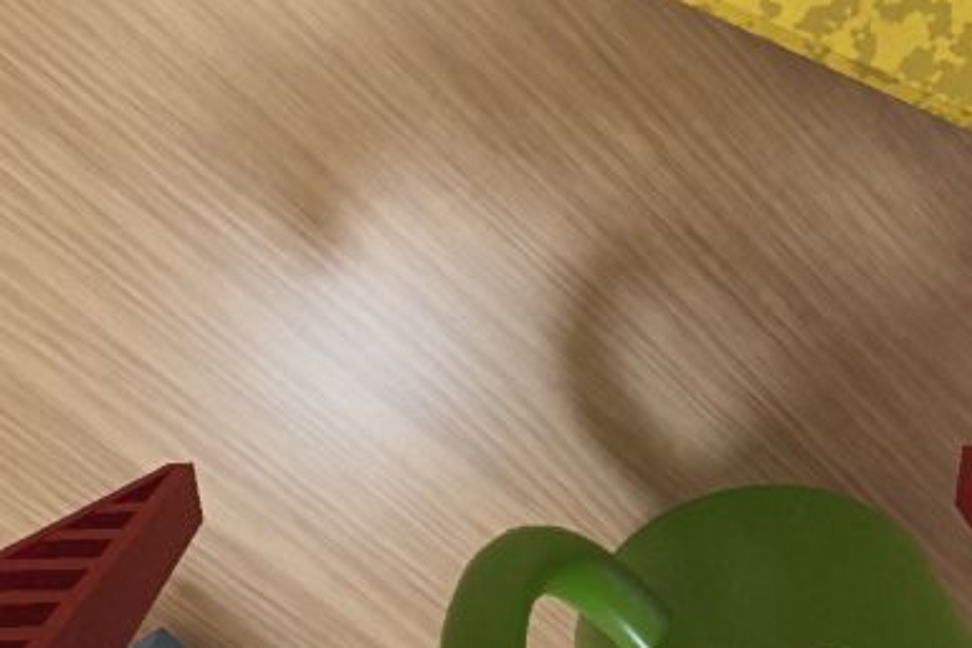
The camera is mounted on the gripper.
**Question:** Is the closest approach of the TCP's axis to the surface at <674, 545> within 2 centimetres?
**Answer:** No

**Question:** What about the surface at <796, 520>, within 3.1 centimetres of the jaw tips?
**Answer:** No

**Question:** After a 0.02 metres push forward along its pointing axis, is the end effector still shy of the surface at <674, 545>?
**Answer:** Yes

